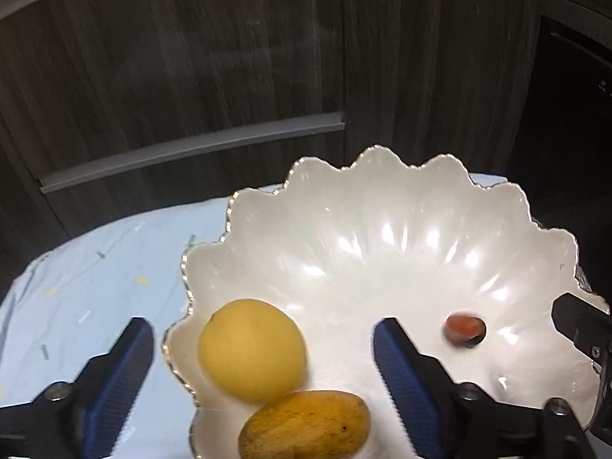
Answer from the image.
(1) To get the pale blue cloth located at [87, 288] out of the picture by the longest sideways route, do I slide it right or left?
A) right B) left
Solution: A) right
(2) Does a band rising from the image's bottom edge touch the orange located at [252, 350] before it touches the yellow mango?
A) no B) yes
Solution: A) no
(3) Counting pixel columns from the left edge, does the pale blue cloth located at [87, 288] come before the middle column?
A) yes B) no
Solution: A) yes
